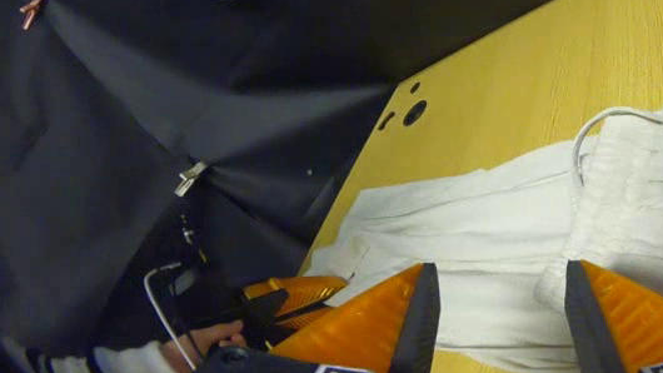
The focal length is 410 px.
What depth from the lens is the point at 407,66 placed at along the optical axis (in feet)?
2.043

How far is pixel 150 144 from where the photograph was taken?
0.957 m

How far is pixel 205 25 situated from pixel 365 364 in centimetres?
67.0

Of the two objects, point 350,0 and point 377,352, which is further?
point 350,0

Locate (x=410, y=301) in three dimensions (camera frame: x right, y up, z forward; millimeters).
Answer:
(24, -45, 133)

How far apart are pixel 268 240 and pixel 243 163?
236 millimetres

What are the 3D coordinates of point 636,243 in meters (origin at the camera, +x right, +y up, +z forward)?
(0.164, -0.047, 0.180)

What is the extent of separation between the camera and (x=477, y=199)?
347mm

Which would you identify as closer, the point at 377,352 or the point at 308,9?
the point at 377,352

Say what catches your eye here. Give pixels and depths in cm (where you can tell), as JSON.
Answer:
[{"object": "gathered elastic waist", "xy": [608, 185], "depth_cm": 21.3}, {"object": "thin cord", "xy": [627, 110]}]

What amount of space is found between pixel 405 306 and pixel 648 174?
7.16 inches

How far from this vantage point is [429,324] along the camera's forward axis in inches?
4.86

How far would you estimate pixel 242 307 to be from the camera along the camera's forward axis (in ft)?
1.336

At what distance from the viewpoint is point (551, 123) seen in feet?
1.053

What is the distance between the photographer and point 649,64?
0.236 meters

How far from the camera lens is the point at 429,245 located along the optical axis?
0.382 metres

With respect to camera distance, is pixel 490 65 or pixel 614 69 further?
pixel 490 65

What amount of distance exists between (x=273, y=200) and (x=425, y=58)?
0.605 m
